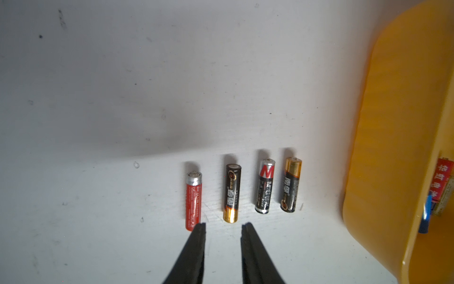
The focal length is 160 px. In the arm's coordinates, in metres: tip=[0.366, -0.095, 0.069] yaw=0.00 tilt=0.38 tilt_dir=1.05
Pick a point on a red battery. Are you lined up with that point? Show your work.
Red battery: at (193, 199)
Spot straight below the gripper: (213, 187)
Offset right in the picture ≈ -0.019 m
Offset up in the picture ≈ -0.003 m
Picture right, in the arm's axes = (cos(yaw), sin(yaw)) = (cos(0.00), sin(0.00)) = (1.000, 0.000)
Picture up, in the arm's axes = (-sin(yaw), cos(yaw)) = (0.000, 1.000)
Move = offset right × picture right + offset up × picture up = -0.019 × (1.000, 0.000) + (-0.003) × (0.000, 1.000) = (-0.019, -0.003) m
Target = tip + move = (0.366, -0.095) + (-0.019, -0.003) = (0.347, -0.098) m
Distance to move = √((-0.019)² + (-0.003)²) = 0.019 m
Lined up (within 0.02 m)? 0.019 < 0.02, so yes
